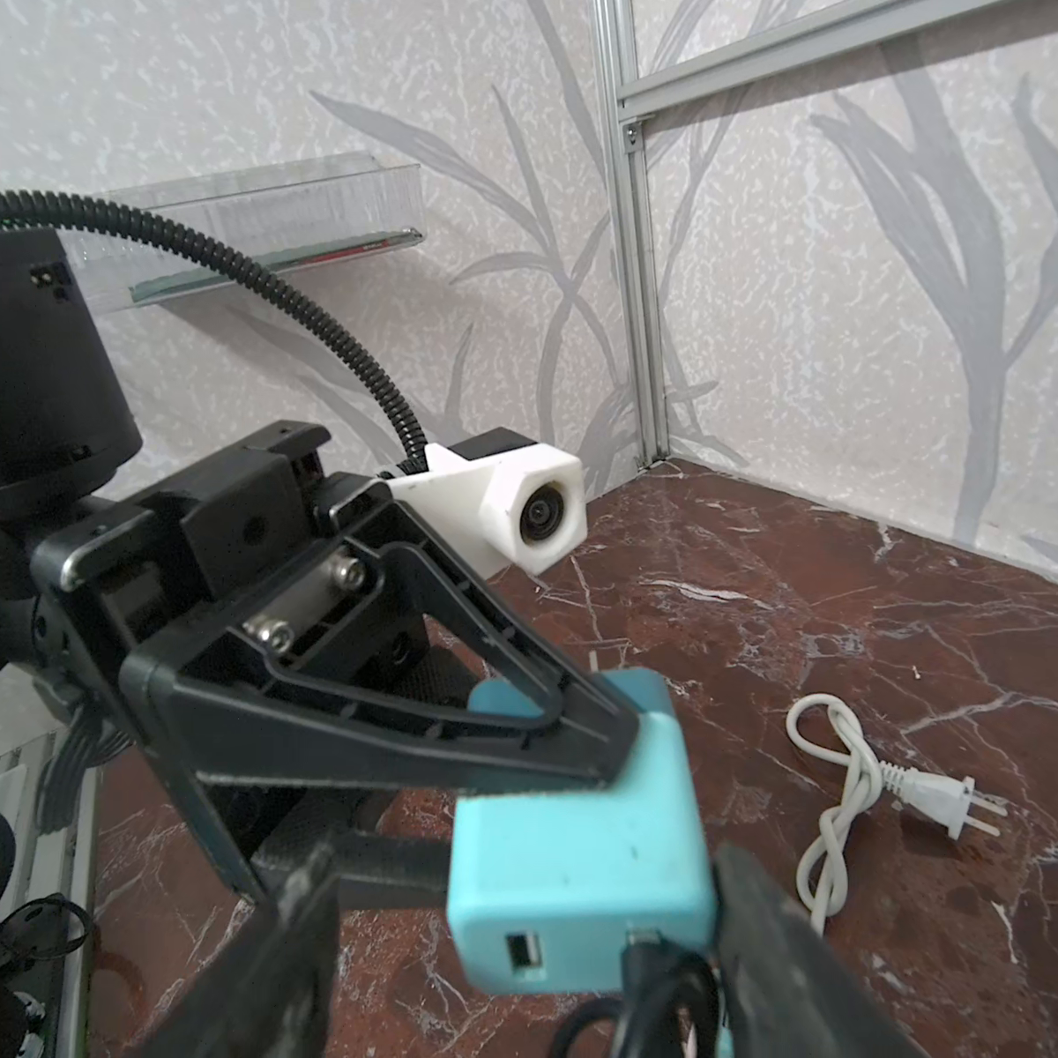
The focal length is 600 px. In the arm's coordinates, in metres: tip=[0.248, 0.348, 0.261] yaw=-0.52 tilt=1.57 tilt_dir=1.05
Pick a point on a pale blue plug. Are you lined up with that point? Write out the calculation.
Pale blue plug: at (579, 879)
Where the gripper would land if lowered straight down: (509, 874)
Offset right in the image ≈ 0.011 m
Offset up in the image ≈ -0.005 m
Image right, in the arm's axes = (cos(yaw), sin(yaw)) = (cos(-0.52), sin(-0.52)) = (0.868, -0.497)
Image up, in the arm's axes = (-sin(yaw), cos(yaw)) = (0.497, 0.868)
Move = offset right × image right + offset up × image up = 0.011 × (0.868, -0.497) + (-0.005) × (0.497, 0.868) = (0.007, -0.010) m
New position = tip + move = (0.248, 0.348) + (0.007, -0.010) = (0.255, 0.338) m
Distance to move = √(0.007² + (-0.010)²) = 0.012 m
Lined up (within 0.02 m)? 0.012 < 0.02, so yes
